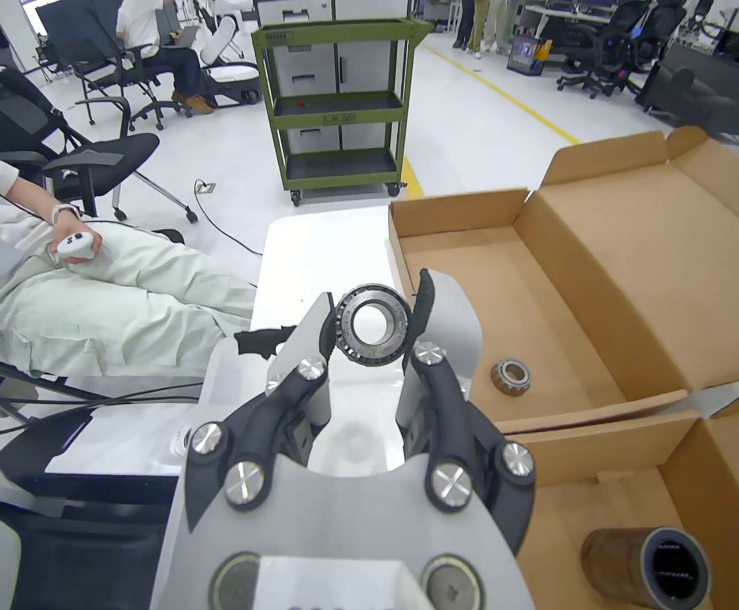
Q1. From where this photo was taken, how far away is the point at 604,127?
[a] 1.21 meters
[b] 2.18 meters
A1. b

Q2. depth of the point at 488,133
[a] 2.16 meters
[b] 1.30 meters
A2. a

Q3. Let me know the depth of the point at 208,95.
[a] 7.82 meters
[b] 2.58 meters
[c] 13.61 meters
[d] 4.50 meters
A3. b

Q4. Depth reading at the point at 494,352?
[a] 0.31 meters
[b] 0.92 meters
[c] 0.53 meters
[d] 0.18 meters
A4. a

